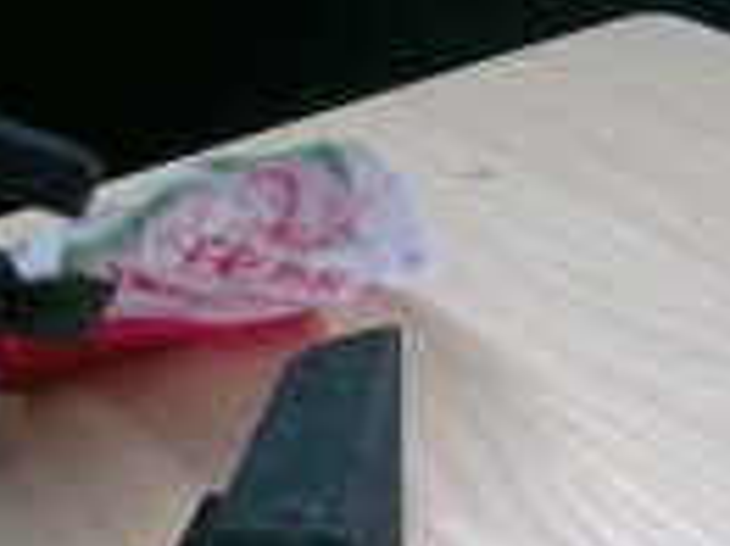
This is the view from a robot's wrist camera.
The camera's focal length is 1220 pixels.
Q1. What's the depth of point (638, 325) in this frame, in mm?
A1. 448 millimetres.

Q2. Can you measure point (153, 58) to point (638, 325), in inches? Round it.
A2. 41 inches.

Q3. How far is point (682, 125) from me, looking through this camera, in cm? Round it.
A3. 59 centimetres.

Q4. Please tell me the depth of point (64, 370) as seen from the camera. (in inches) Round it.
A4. 18 inches.

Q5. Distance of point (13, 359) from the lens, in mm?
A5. 438 millimetres.

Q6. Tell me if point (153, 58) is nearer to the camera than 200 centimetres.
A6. Yes.

